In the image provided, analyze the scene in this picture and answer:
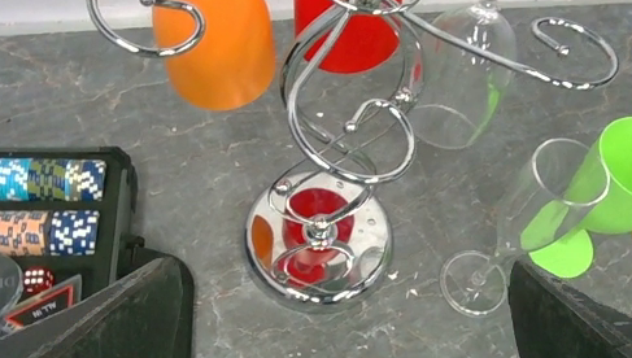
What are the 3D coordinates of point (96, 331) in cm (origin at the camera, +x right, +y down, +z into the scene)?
(-3.9, 2.8, 10.2)

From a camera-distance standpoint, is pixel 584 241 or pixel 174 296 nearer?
pixel 174 296

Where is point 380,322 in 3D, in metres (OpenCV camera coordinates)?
(0.061, 0.134, 0.515)

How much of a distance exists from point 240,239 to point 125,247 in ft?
0.359

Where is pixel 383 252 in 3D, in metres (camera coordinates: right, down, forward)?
(0.066, 0.071, 0.537)

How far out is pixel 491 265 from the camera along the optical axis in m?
0.532

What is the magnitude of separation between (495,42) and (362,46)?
102 mm

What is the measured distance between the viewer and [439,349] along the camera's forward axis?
50.5 cm

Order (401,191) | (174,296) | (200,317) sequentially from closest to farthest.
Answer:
(174,296) < (200,317) < (401,191)

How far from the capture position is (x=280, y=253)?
1.721 ft

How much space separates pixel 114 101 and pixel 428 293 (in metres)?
0.390

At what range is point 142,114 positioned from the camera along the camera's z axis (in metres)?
0.618

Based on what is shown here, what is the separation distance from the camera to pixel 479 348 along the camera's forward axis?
0.508m

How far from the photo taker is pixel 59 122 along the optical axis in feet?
1.984

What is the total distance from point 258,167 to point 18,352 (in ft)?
1.655

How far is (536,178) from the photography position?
358 mm

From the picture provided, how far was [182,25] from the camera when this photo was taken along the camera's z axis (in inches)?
13.95

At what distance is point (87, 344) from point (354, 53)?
357mm

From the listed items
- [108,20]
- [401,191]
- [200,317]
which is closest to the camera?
[200,317]

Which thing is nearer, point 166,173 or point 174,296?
point 174,296

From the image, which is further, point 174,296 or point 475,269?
point 475,269

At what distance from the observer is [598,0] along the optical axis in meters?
0.777

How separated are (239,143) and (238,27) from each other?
25.3 centimetres
